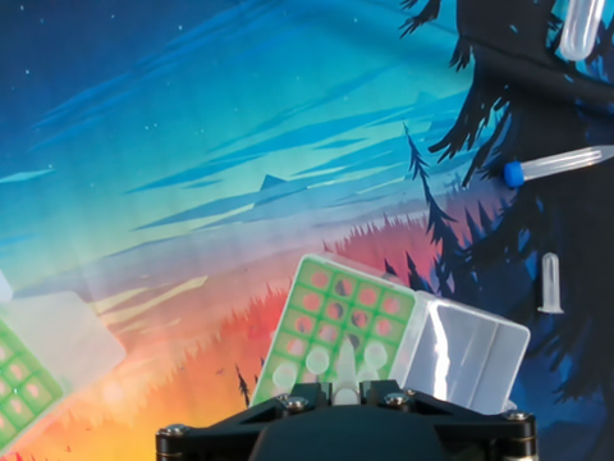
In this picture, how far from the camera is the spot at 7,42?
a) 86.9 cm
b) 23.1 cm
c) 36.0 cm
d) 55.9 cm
d
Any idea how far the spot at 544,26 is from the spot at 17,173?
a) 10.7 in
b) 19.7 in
b
